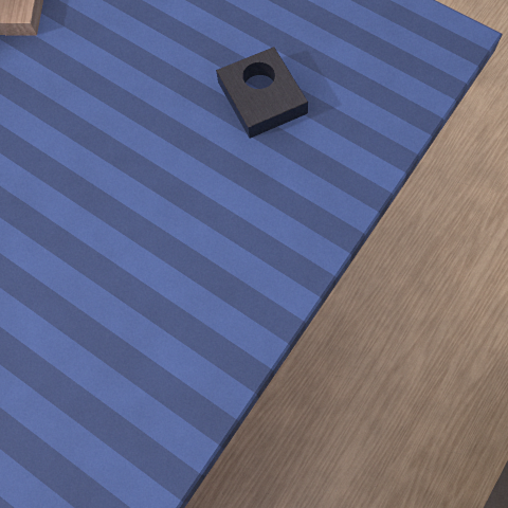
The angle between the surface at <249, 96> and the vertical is 90 degrees.
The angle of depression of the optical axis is 68 degrees.
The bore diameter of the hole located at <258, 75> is 3 cm.
